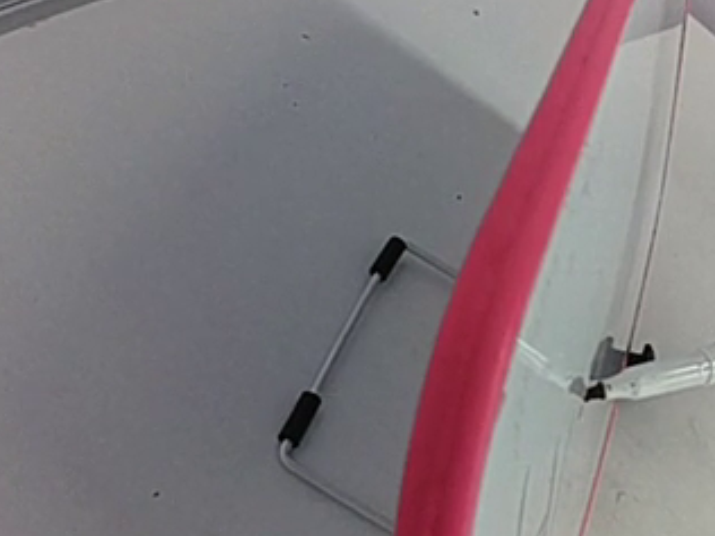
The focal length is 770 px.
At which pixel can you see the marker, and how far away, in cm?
(679,374), 17.5 cm

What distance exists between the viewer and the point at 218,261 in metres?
0.40

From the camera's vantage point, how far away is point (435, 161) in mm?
493

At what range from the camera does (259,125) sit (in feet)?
1.52

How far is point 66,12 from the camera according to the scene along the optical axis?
18.59 inches

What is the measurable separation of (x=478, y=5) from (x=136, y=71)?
30.9cm

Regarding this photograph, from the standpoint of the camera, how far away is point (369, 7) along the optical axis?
22.47 inches

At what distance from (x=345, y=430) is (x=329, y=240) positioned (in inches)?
4.46

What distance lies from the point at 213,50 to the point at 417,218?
17.6cm

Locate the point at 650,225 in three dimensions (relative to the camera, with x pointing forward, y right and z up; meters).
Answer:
(0.526, 0.210, 0.031)

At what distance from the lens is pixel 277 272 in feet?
1.33

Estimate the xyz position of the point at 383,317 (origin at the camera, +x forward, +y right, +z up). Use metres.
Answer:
(0.411, 0.014, -0.027)

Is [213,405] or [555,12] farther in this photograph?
[555,12]

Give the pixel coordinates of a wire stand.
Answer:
(299, 419)

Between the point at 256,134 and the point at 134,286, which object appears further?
the point at 256,134

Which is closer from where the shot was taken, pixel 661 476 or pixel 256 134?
pixel 661 476

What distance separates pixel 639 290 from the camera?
0.48 metres

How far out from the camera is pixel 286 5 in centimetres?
54.2

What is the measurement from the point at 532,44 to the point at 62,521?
1.674ft
